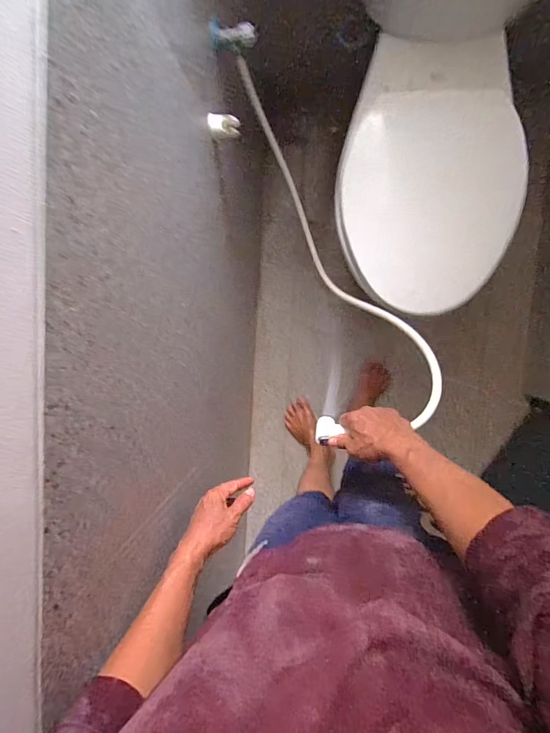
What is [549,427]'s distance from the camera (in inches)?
36.95

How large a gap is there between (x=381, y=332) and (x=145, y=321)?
2.515 ft

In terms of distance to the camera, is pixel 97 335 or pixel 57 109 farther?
pixel 97 335

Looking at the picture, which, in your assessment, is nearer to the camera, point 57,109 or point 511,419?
point 57,109

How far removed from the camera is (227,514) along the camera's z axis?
51.6 cm

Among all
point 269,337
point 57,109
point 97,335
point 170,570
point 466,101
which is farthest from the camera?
point 269,337

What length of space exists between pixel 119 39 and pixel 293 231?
728 mm

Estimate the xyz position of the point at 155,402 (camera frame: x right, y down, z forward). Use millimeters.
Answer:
(-146, 44, 461)

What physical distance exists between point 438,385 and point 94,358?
47.6cm

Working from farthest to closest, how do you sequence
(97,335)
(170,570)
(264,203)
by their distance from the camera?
(264,203) → (170,570) → (97,335)

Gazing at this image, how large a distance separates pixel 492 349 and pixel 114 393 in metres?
1.023

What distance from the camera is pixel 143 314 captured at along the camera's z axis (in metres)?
0.415

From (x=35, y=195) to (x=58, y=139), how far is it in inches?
2.10

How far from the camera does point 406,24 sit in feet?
2.267

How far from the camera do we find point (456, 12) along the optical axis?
0.664m

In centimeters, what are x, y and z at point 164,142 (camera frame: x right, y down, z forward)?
(-13.1, -26.6, 44.4)

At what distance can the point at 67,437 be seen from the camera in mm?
309

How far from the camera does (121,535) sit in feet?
1.338

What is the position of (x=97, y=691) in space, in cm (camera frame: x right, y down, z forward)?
(-14.6, 26.7, 31.2)

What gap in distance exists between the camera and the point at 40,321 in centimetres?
27.0

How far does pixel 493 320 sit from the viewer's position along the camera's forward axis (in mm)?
1034

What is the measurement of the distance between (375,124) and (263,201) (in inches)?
13.82

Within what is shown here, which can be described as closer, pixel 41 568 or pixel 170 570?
pixel 41 568
